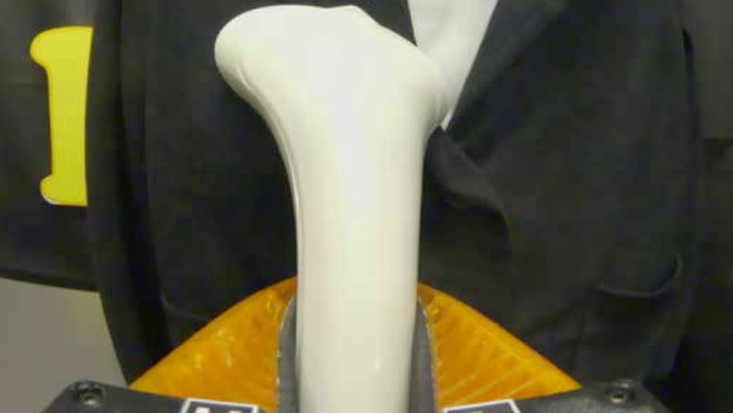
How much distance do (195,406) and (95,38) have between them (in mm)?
239

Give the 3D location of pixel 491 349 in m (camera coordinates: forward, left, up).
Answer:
(0.108, -0.030, -0.042)

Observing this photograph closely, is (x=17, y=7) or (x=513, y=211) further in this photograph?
(x=17, y=7)

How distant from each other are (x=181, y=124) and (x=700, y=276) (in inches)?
26.56

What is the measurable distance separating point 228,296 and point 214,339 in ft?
0.405

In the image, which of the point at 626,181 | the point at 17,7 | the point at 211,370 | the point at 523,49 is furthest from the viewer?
the point at 17,7

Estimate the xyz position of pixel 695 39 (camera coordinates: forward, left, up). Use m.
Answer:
(0.474, -0.457, 0.228)

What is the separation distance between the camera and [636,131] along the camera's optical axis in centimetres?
25.3

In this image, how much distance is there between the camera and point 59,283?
2.083 ft

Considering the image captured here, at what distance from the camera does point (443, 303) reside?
135 millimetres

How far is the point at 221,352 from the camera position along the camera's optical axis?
4.10 inches

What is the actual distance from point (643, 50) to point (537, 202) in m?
0.135

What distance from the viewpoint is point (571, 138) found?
0.789ft

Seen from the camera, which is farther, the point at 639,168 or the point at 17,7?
the point at 17,7

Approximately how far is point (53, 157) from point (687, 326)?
3.188ft

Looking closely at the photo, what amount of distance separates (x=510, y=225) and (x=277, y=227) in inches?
4.76

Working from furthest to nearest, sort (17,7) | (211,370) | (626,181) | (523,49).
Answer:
(17,7) → (626,181) → (523,49) → (211,370)

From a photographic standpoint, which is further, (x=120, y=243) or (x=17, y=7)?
(x=17, y=7)

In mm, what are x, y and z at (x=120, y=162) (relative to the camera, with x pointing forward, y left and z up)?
(233, 138, 21)

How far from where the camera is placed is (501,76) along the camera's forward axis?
217mm

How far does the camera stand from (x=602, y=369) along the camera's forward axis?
290 millimetres

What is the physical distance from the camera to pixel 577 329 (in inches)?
10.77

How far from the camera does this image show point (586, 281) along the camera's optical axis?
266mm
